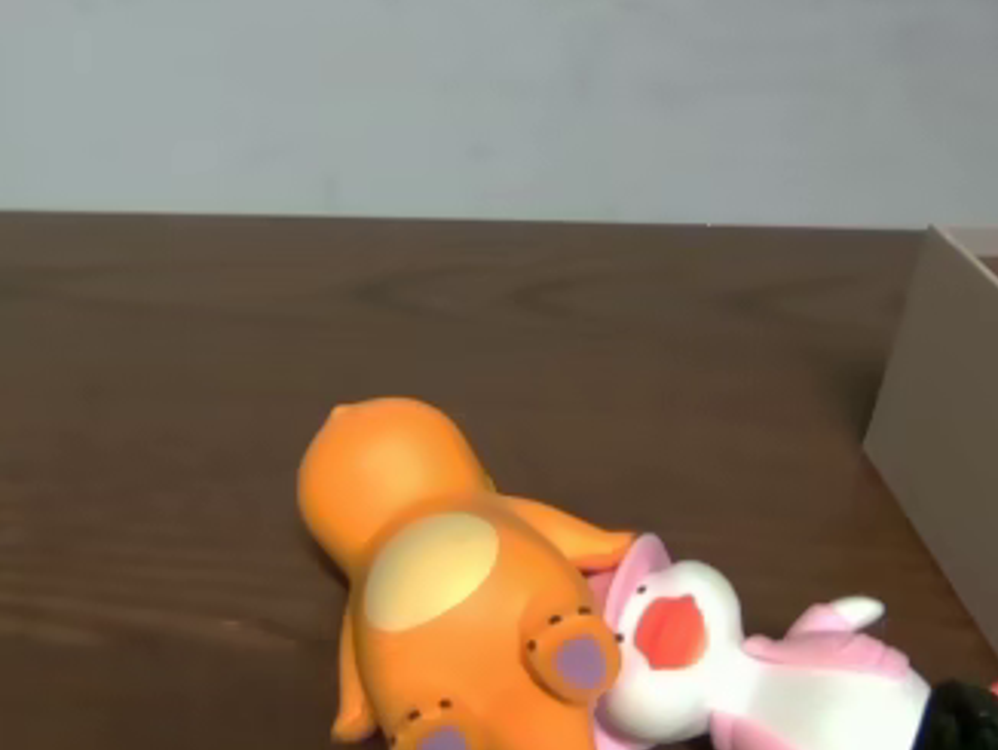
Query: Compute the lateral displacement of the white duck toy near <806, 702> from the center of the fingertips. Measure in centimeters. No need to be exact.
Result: Right by 10 cm
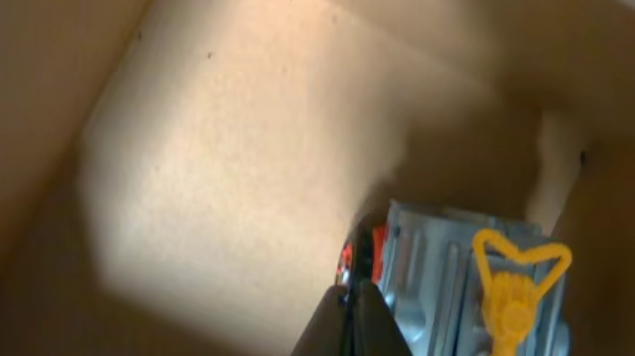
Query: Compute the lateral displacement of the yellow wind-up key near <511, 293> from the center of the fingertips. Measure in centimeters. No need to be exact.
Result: Right by 4 cm
